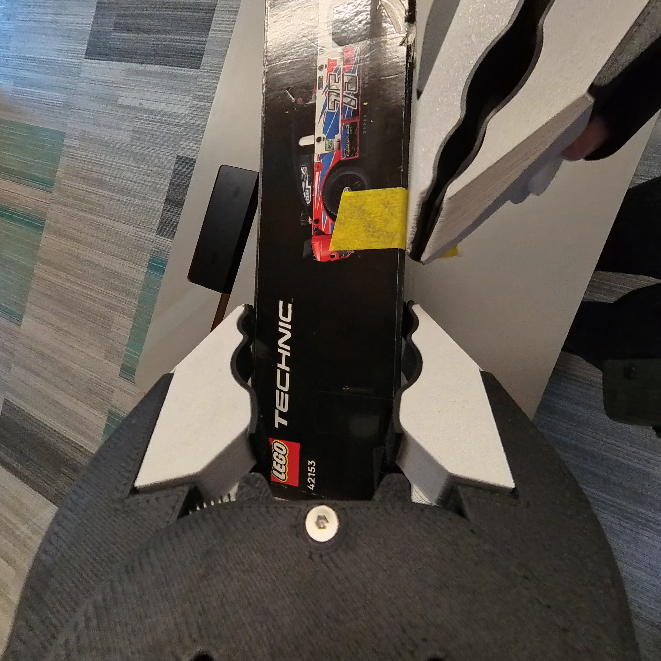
From the lens, the white table @ 482,322 is about 449 mm away.
From the lens, the surface at 324,66 is about 124 mm away.
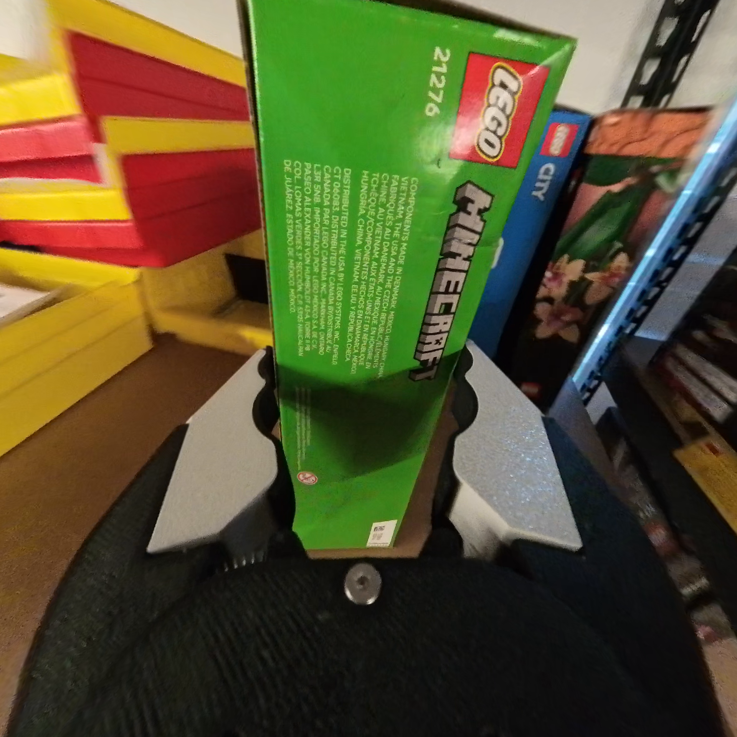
From the lens, the blue cardboard box @ 546,191 is about 252 mm away.
From the lens, the brown shelf board @ 80,458 is about 267 mm away.
